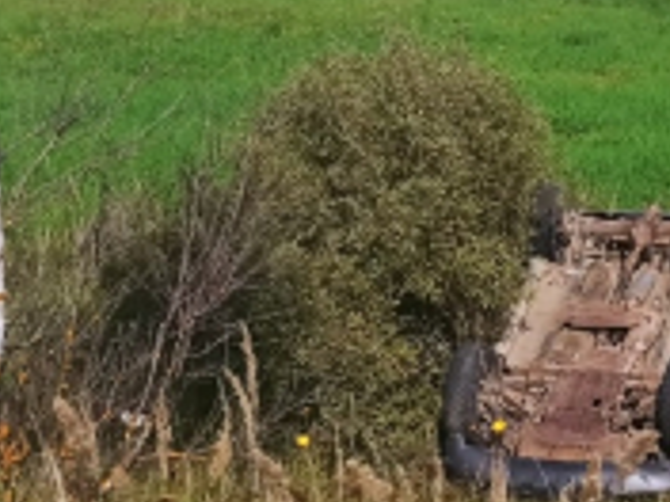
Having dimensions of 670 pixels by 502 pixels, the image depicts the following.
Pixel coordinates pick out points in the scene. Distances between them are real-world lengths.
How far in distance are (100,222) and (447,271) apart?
74.0 inches

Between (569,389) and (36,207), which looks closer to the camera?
(36,207)

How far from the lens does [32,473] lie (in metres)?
6.73

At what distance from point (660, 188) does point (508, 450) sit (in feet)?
25.8

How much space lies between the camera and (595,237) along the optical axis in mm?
9027

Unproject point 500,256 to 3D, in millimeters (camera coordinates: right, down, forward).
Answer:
(737, 26, 8193)

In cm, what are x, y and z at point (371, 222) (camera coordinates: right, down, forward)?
(16, -12, 781)

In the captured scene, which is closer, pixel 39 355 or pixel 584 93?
pixel 39 355

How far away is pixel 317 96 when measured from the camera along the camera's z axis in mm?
7934

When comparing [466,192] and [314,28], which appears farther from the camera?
[314,28]

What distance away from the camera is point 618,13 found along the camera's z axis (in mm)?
37745

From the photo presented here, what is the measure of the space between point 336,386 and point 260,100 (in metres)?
1.38

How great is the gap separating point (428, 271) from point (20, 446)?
3131 millimetres

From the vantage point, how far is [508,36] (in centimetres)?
3220

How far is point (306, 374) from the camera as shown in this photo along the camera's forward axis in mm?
7985

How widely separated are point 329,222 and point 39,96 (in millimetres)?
1913

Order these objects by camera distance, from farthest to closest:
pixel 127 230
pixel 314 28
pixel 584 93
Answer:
pixel 314 28, pixel 584 93, pixel 127 230

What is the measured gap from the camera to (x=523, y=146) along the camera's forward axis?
8.28 meters

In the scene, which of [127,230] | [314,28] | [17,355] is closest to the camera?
[17,355]

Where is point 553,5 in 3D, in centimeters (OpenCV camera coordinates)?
(474, -534, 3978)

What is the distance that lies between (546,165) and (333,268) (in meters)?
1.32

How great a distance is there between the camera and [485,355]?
776cm

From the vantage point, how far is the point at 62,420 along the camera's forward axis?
5121 millimetres
